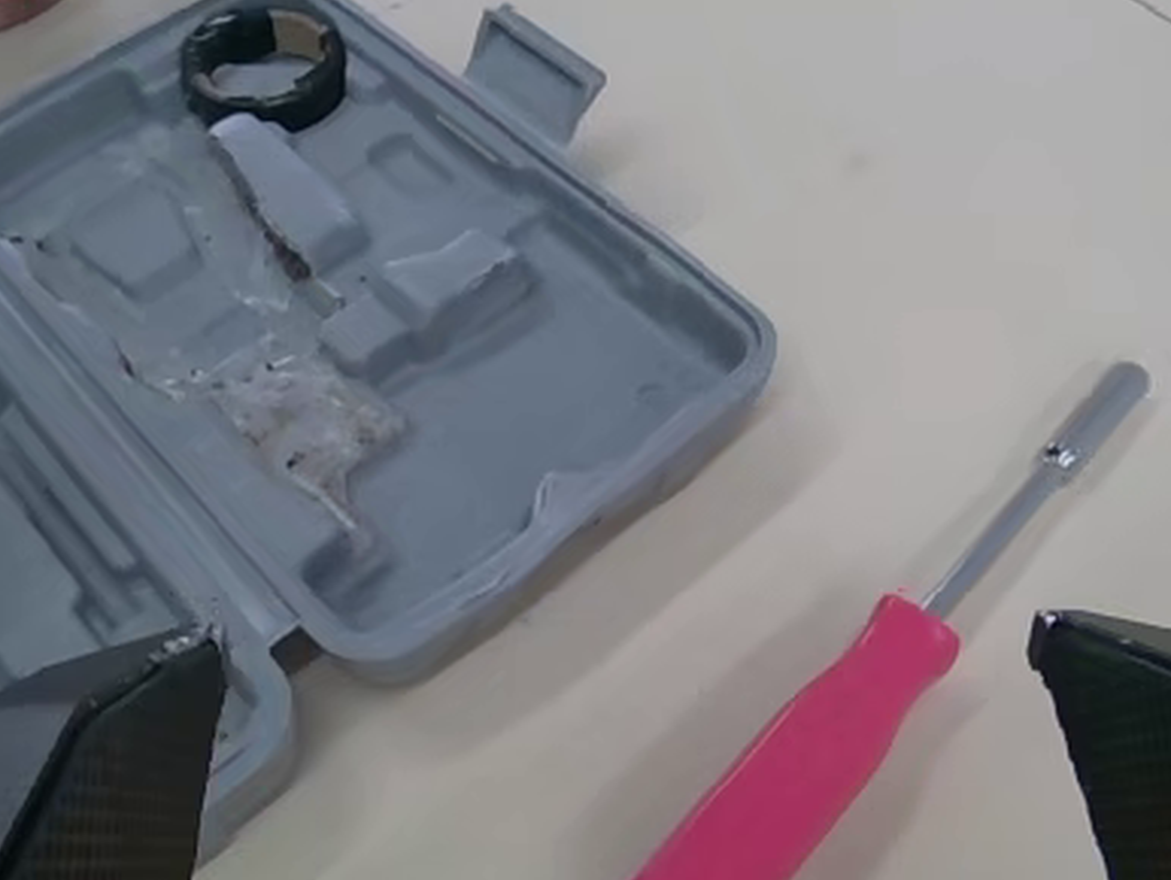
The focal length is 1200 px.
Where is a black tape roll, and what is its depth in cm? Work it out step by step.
Pixel: (250, 34)
Edge pixels: (180, 61), (343, 73)
Size in the image = √((343 − 180)² + (73 − 61)²) = 163 px
True size ≈ 4.5 cm
Distance = focal length × true size ÷ size in the image = 1200 × 4.5 ÷ 163 = 33.1 cm
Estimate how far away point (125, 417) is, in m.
0.26
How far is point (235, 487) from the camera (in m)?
0.25
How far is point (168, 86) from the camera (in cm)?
32.5
